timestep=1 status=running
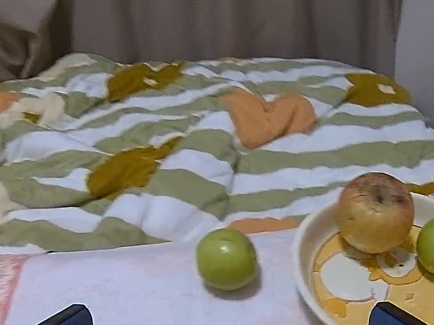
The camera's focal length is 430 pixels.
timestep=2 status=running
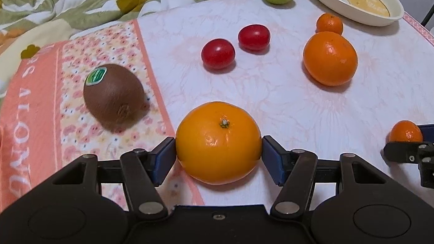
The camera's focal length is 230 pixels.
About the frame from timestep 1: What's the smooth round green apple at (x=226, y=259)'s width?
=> About 0.050 meters, judging by the image.
